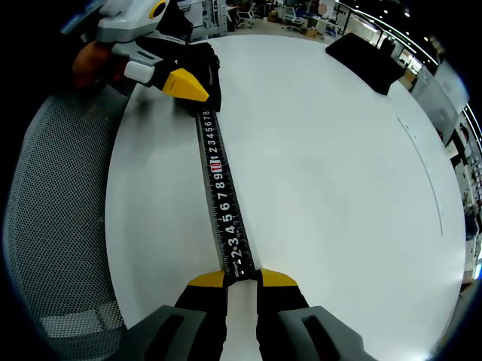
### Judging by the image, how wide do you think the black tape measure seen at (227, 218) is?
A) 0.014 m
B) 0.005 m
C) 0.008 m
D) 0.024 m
D

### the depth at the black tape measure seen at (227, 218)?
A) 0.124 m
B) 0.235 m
A

